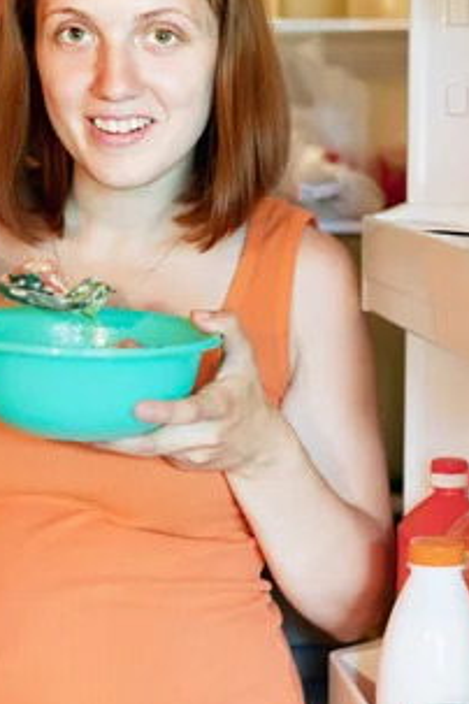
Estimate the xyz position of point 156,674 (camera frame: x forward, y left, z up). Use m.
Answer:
(1.28, 0.06, -0.24)

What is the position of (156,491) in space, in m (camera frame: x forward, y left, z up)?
(1.30, 0.06, -0.11)

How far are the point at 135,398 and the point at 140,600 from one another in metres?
0.22

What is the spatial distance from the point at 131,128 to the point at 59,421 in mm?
266

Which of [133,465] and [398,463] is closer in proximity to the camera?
[133,465]

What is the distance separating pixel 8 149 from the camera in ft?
4.73

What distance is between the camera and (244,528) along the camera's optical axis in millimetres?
1352

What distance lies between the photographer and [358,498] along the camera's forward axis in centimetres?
141

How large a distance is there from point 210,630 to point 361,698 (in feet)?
0.41

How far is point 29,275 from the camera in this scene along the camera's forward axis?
1324mm

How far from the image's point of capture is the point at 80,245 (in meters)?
1.44

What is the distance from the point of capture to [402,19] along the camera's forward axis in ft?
6.81

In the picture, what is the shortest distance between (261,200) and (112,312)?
19cm

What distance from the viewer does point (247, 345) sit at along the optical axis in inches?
46.2

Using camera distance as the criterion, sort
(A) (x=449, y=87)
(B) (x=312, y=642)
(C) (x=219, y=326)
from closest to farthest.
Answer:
1. (C) (x=219, y=326)
2. (A) (x=449, y=87)
3. (B) (x=312, y=642)

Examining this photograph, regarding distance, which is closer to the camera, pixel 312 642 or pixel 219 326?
pixel 219 326

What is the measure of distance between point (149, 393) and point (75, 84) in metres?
0.29

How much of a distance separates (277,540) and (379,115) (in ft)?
3.33

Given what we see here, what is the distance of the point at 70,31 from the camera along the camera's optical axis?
4.35ft

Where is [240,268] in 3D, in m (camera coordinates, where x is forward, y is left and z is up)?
(1.38, 0.00, 0.07)

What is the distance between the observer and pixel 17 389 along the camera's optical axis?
1.16m

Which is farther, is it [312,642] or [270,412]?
[312,642]

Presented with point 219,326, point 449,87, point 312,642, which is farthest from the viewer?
point 312,642
